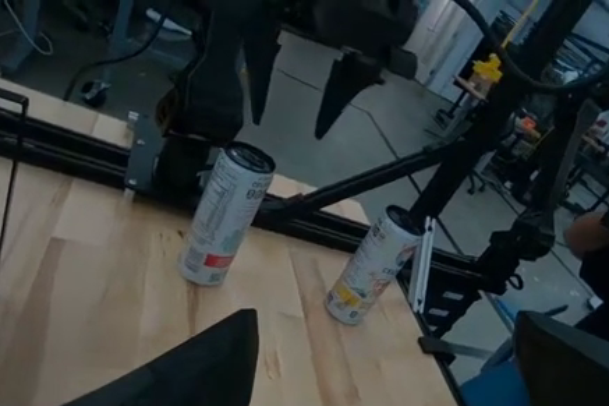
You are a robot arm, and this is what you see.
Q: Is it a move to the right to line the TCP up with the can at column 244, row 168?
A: no
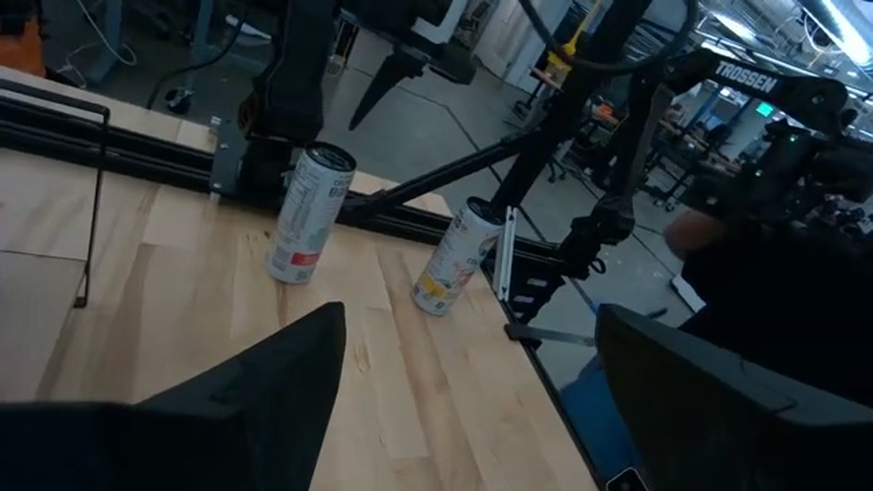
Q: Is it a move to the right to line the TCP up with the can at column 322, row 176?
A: no
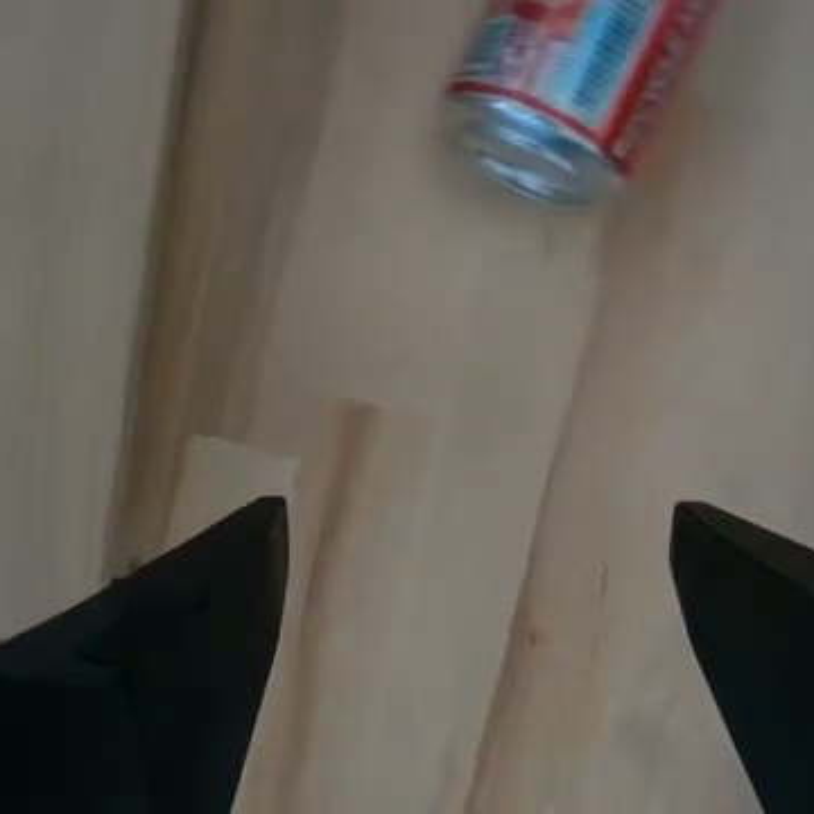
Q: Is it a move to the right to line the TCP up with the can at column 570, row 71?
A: yes
